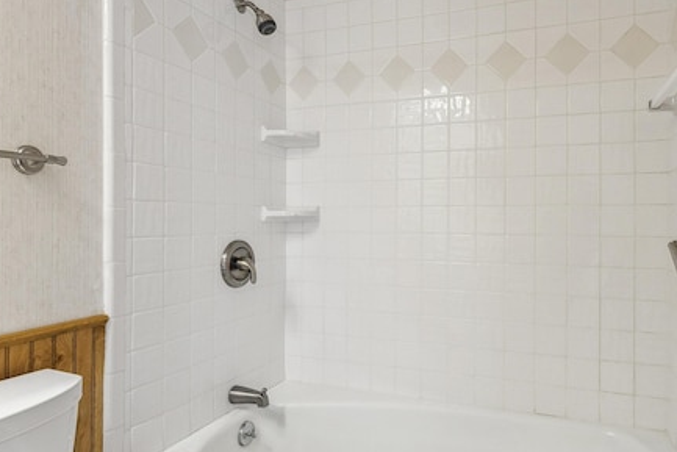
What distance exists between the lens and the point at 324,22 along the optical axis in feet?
6.68

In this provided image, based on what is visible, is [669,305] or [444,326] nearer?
[669,305]

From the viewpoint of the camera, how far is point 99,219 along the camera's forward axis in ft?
4.41

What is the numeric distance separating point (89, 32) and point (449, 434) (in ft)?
5.58

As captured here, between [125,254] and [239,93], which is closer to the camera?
[125,254]

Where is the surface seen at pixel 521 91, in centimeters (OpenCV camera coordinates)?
(68, -50, 166)

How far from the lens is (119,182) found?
137 centimetres

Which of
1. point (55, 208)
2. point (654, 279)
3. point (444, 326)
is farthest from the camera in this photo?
point (444, 326)

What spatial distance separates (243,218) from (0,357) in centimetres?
86

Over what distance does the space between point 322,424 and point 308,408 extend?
83mm

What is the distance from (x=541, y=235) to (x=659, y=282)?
42 centimetres

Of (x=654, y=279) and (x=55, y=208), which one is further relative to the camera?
(x=654, y=279)

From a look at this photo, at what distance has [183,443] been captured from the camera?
5.11 ft

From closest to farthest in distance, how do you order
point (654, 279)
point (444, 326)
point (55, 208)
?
point (55, 208) → point (654, 279) → point (444, 326)

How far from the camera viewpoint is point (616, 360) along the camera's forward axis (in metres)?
1.53

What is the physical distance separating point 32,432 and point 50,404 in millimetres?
55

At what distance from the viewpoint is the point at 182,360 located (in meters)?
1.58

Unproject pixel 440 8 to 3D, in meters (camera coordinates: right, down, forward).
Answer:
(0.40, -0.85, 1.80)

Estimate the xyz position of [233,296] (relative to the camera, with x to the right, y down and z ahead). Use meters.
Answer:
(-0.37, 0.26, 1.80)

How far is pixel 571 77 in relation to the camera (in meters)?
1.58

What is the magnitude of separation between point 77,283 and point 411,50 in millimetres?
1389

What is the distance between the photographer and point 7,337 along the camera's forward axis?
3.71ft

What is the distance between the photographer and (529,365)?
1.67 m
